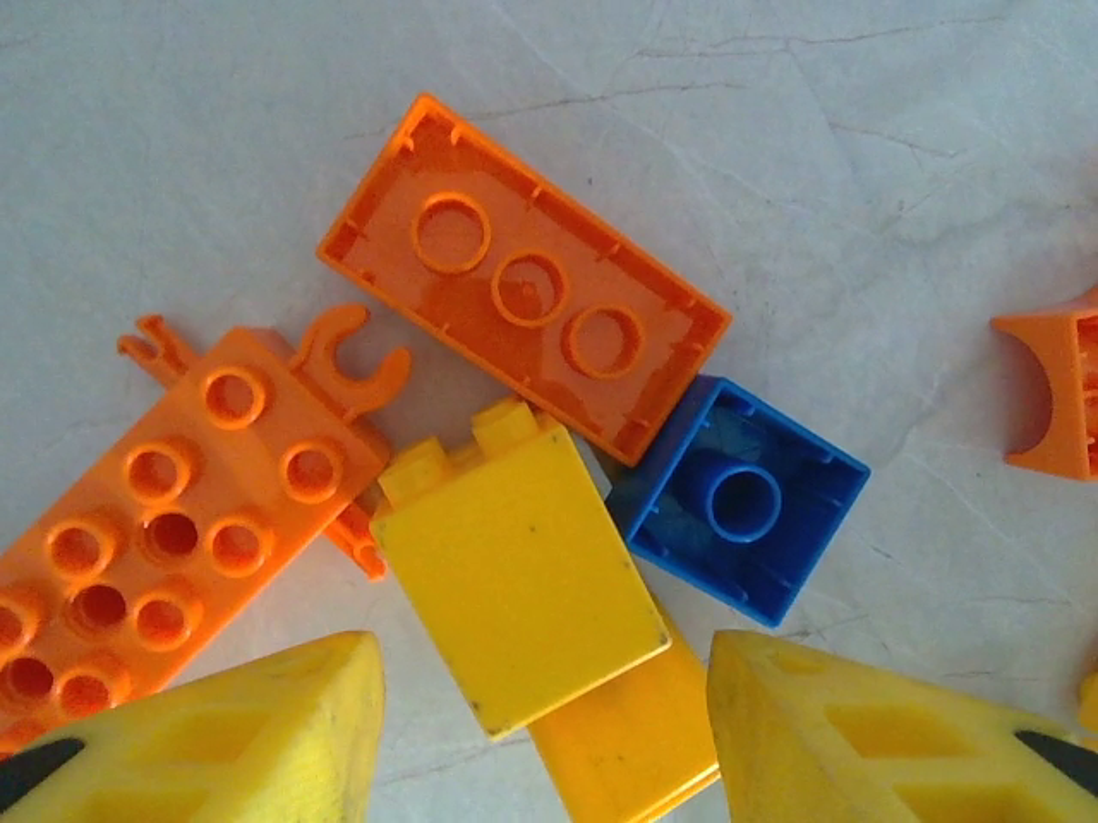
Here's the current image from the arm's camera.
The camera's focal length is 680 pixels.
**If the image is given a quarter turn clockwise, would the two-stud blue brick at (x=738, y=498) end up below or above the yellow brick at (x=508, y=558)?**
below

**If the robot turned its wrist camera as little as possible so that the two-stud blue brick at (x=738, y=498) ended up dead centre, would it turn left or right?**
right

